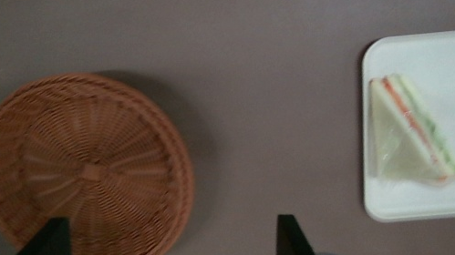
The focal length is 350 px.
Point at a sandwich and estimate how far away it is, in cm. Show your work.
Pixel: (413, 152)
Edges: (376, 151), (431, 118)
Size in the image = sqrt((431 - 376)^2 + (151 - 118)^2) = 64 px
Actual size: about 8.8 cm
Depth = focal length * actual size / size in the image = 350 * 8.8 / 64 = 48.1 cm
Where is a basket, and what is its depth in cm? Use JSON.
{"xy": [78, 147], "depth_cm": 50.4}
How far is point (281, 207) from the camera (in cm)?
52.3
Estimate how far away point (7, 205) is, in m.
0.494
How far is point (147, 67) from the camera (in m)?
0.486
